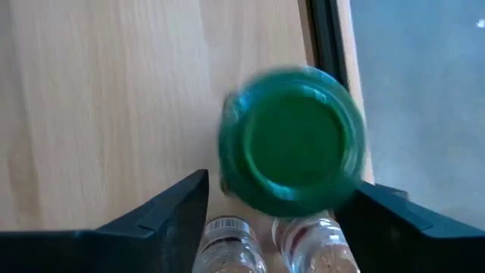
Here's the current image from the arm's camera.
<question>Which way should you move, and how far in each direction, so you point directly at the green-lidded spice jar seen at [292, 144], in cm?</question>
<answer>Move the gripper 0.2 cm right and 3.0 cm up.</answer>
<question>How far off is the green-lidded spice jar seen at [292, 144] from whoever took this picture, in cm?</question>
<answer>Roughly 6.9 cm.</answer>
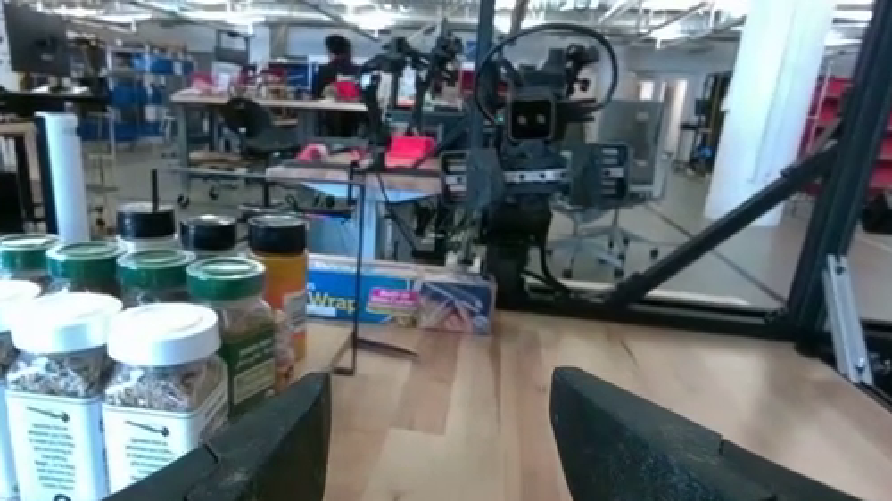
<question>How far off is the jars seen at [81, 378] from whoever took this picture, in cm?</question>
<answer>Roughly 24.3 cm.</answer>
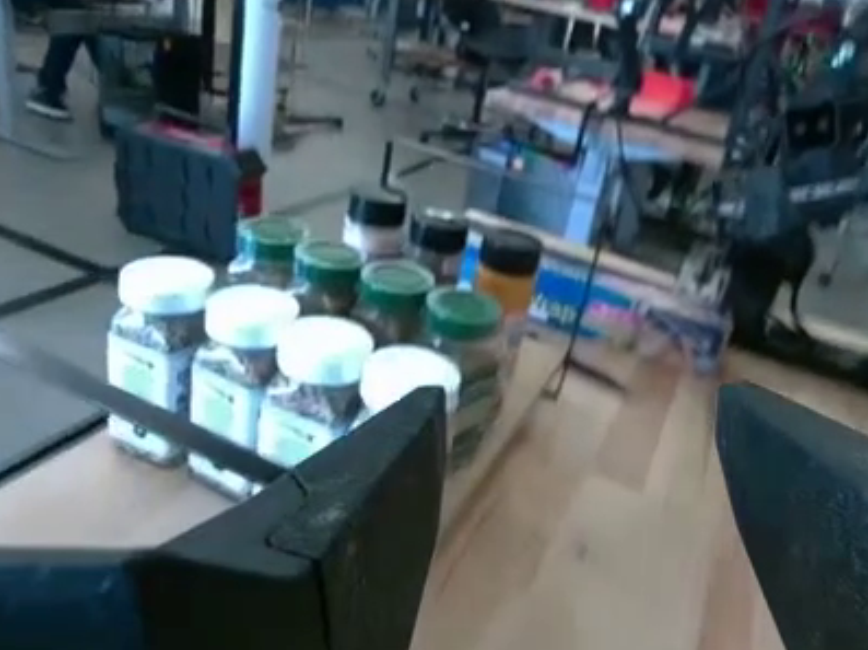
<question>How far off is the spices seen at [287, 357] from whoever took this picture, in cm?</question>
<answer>Roughly 32.4 cm.</answer>
